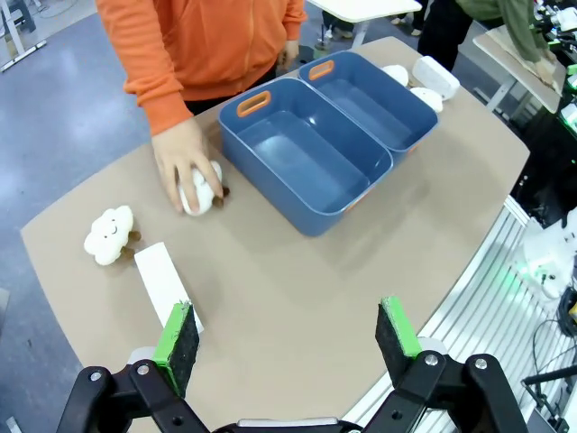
I need to know: is point 454,127 nearer the camera than point 66,92 is? yes
Estimate depth: point 26,324. Answer in a sentence. The estimated depth of point 26,324 from the camera is 114 centimetres.
Let me know the depth of point 91,330. Answer in a sentence. Point 91,330 is at a depth of 43 centimetres.
What distance separates point 58,184 from the camera? Answer in a sentence. The depth of point 58,184 is 150 centimetres.
